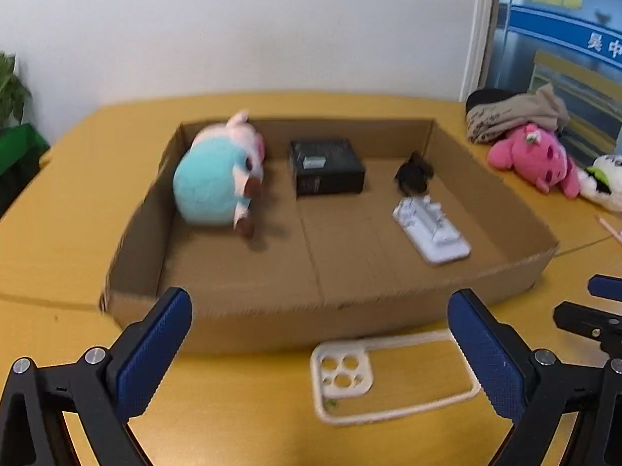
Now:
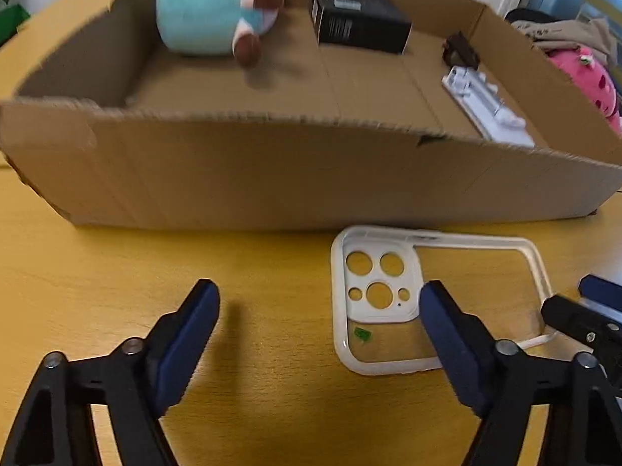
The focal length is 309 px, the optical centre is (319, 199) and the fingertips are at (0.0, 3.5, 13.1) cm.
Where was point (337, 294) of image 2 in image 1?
[315, 383]
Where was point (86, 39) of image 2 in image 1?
[134, 228]
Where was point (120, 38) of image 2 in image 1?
[153, 217]
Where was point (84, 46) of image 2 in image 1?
[135, 235]
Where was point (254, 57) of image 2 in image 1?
[250, 233]
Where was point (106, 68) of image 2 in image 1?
[150, 245]
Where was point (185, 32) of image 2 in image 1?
[199, 215]
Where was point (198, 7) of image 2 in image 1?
[206, 197]
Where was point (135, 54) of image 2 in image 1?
[163, 225]
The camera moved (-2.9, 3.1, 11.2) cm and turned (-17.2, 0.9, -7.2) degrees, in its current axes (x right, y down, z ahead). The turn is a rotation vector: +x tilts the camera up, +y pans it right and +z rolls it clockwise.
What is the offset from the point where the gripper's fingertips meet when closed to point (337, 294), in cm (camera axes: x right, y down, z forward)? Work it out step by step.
Same point in image 1: (315, 383)
Lens distortion: too large to triangulate
Depth ≈ 13.6 cm
Right of the camera = (x - centre x) × depth / focal length = (337 - 319) × 13.6 / 309 = 0.8 cm
Down from the camera = (y - centre y) × depth / focal length = (294 - 199) × 13.6 / 309 = 4.2 cm
From the fingertips = (right, down, depth) - fingertips = (0.8, 4.2, 13.6) - (0.0, 3.5, 13.1) = (0.8, 0.7, 0.5) cm
Would the fingertips close on that exact spot? yes
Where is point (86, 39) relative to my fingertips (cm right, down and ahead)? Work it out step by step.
Same point in image 1: (134, 228)
Lens distortion: too large to triangulate
Depth ≈ 13.0 cm
Right of the camera ≈ -14.4 cm
Down from the camera ≈ -9.9 cm
From the fingertips = (right, down, depth) - fingertips = (-14.4, -9.9, 13.0) - (0.0, 3.5, 13.1) = (-14.4, -13.4, -0.1) cm
Would the fingertips close on that exact spot? no
